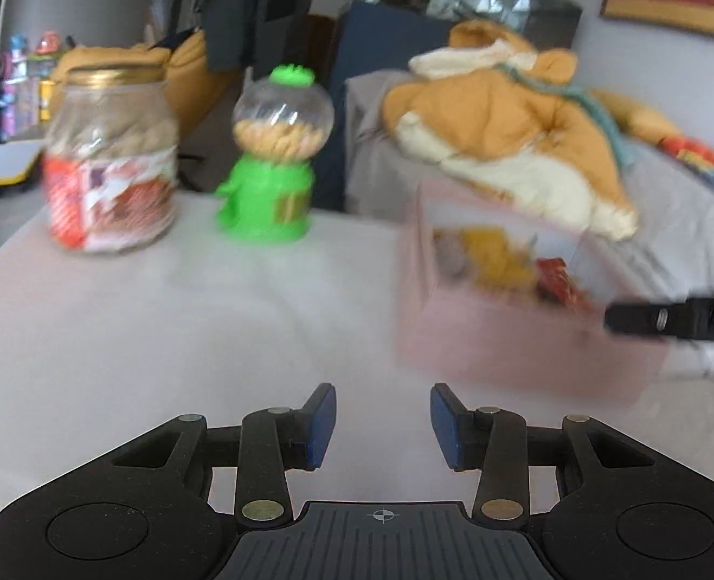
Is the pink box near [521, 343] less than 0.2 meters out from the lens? no
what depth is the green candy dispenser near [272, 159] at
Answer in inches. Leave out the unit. 12.7
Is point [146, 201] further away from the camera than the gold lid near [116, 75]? yes
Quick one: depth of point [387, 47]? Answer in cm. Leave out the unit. 131.9
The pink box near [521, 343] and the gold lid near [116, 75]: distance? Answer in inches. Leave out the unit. 13.2
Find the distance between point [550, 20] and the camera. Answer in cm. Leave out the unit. 138.9
